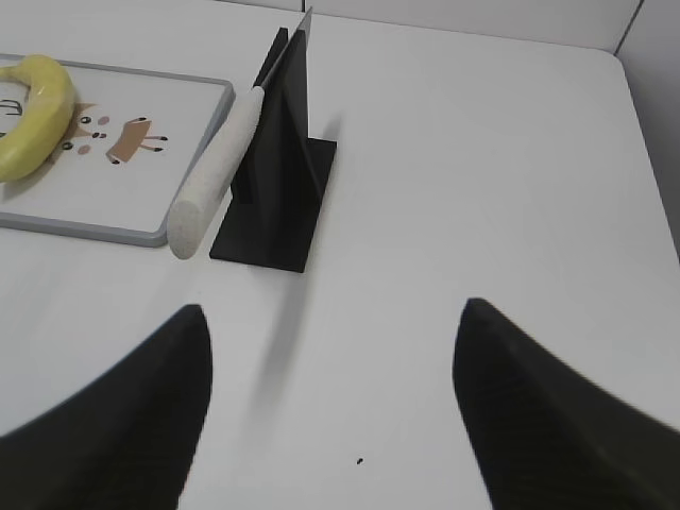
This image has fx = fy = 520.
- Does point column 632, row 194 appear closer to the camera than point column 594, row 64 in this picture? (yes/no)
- Yes
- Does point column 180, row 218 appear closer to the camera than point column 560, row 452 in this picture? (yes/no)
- No
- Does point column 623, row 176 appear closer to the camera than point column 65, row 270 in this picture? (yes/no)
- No
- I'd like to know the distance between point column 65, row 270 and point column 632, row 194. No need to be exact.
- I'd say 49cm.
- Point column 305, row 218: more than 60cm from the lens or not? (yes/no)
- No
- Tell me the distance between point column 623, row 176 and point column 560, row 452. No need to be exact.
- Close to 50cm.
